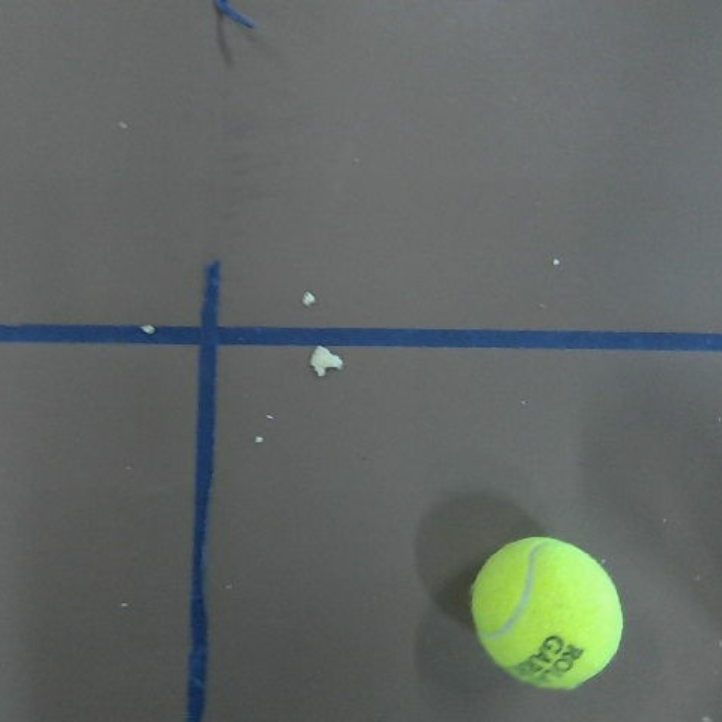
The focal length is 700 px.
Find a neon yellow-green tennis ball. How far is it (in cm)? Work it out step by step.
Location: (548, 614)
Edge pixels: (496, 663), (597, 562)
Apparent size = √((597 - 496)² + (663 - 562)²) = 143 px
Actual size ≈ 6.7 cm
Distance = focal length × actual size / apparent size = 700 × 6.7 / 143 = 32.8 cm
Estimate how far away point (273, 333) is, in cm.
36.7
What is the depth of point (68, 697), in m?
0.36
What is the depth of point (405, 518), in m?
0.37
